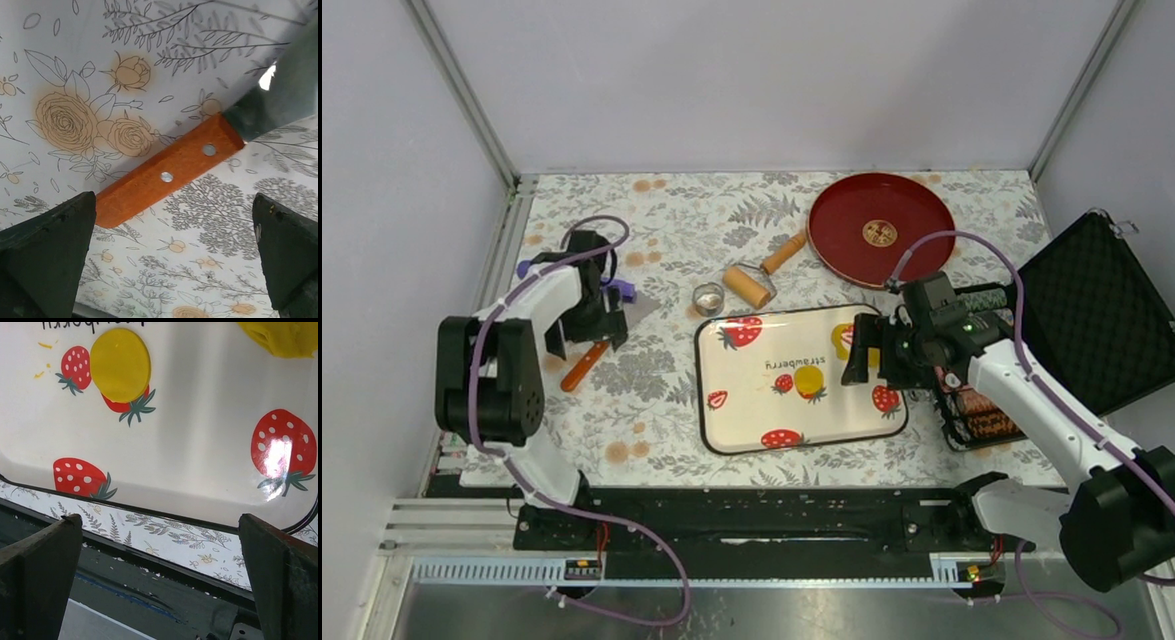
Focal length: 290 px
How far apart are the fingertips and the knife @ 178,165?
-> 18 millimetres
